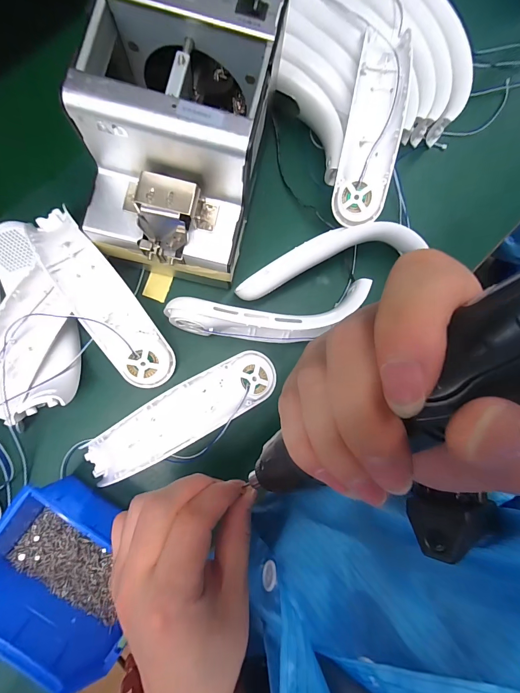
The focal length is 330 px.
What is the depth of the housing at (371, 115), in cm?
32.0
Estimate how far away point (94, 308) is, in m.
0.296
